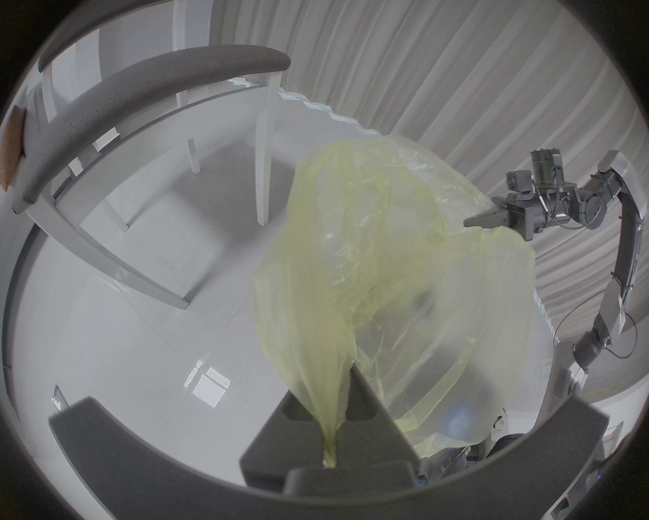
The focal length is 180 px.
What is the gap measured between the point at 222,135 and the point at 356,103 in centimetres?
89.9

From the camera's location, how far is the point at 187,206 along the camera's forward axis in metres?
0.48

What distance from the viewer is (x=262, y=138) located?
28.1 centimetres

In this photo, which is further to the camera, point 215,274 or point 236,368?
point 215,274

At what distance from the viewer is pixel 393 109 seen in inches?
34.12

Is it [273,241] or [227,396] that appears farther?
[273,241]

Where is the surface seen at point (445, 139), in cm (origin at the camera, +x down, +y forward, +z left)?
(-78.5, 84.9, -77.6)

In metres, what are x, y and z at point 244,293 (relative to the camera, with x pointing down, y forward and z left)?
(0.085, 0.443, 0.215)

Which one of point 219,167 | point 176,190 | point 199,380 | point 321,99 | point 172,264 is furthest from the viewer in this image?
point 321,99

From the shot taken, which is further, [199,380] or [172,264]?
[172,264]

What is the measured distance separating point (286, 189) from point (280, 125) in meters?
0.52

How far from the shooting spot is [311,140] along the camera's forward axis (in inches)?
31.91

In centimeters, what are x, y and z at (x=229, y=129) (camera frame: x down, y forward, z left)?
(-66.8, 68.6, 48.5)

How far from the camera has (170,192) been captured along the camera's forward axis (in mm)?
476

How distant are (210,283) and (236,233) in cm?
16.9

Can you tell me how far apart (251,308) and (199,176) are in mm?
535

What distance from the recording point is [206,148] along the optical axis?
59.7 cm

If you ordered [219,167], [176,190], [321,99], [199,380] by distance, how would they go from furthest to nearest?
[321,99]
[219,167]
[176,190]
[199,380]

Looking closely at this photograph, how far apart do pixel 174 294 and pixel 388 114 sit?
143.5cm

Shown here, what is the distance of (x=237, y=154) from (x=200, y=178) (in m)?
0.20

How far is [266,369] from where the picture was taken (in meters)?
0.38

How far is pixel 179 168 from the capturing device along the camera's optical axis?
52.2 centimetres

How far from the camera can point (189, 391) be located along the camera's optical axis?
299 mm
